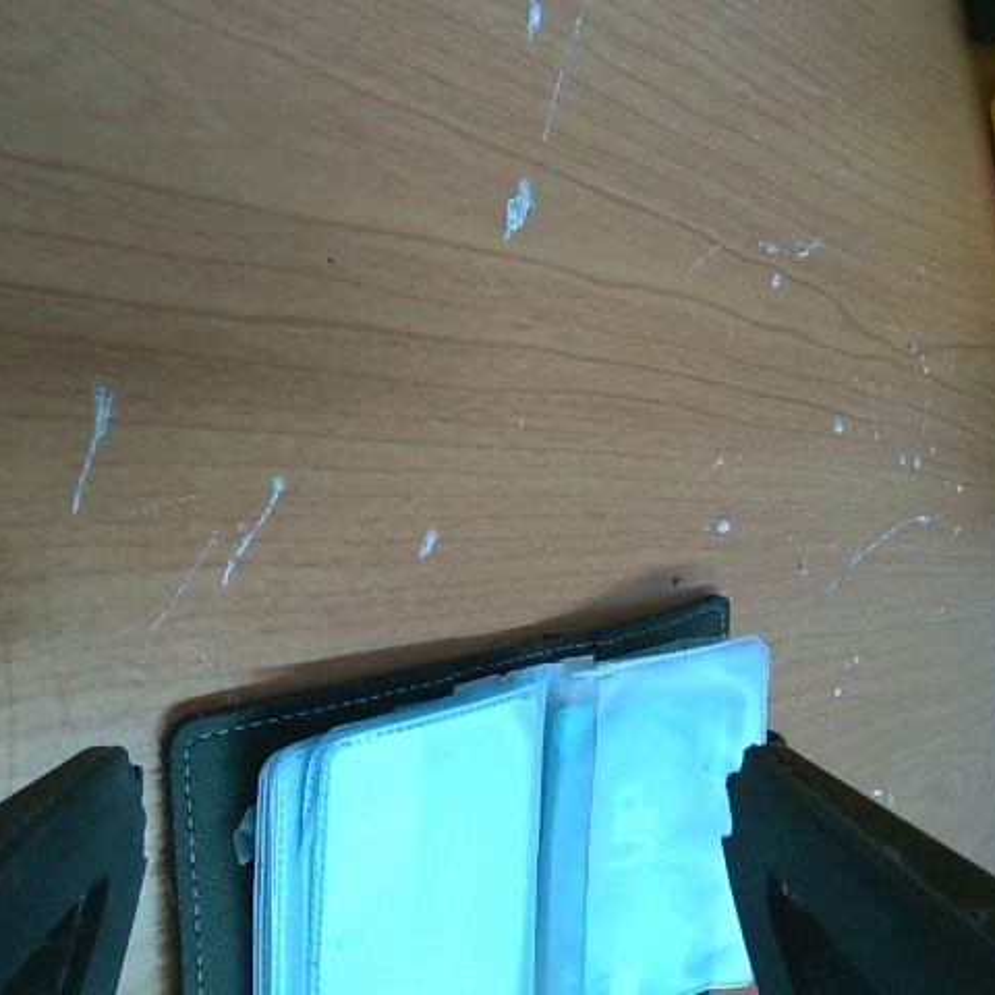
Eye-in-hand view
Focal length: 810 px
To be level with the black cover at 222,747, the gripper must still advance 3.3 centimetres.
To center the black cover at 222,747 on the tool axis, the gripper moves 3.5 centimetres to the left and 2.2 centimetres down.
